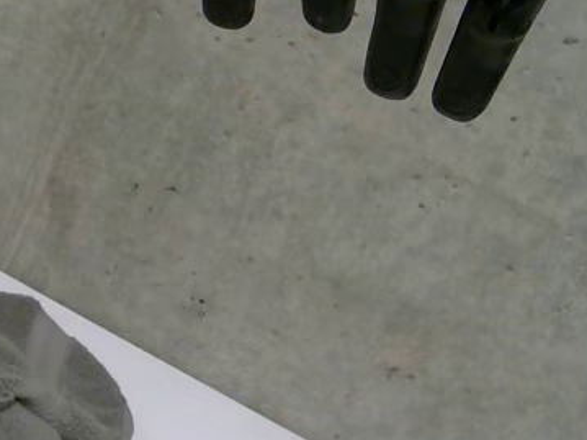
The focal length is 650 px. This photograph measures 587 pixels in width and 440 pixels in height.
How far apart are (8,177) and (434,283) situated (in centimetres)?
44.9

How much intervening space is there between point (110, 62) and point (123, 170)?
0.108 meters

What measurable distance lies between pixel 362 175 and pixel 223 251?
154 millimetres

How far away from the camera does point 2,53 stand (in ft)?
2.108

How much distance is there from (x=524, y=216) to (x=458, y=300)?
0.096 meters

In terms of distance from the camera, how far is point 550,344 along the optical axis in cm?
63.6

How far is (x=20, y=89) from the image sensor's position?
646 mm

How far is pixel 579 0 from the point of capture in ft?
1.963

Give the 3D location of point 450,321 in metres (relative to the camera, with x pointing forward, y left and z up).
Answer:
(0.640, -0.149, -0.098)

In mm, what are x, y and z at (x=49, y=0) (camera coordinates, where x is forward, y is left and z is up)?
(632, 245, 221)

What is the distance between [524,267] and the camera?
629mm

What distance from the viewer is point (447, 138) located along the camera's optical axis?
0.620m

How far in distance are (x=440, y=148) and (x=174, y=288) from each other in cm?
29.3

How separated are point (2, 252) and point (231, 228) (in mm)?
257

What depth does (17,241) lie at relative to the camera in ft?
2.182

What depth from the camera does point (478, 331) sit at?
63.9 centimetres

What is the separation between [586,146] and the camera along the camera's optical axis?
61.3 centimetres

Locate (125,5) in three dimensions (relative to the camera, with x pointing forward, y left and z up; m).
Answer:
(0.628, 0.166, 0.211)
